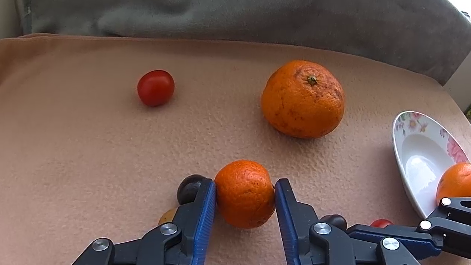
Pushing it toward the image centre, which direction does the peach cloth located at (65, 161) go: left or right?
Right
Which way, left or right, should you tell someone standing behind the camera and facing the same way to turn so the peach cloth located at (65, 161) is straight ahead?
Left
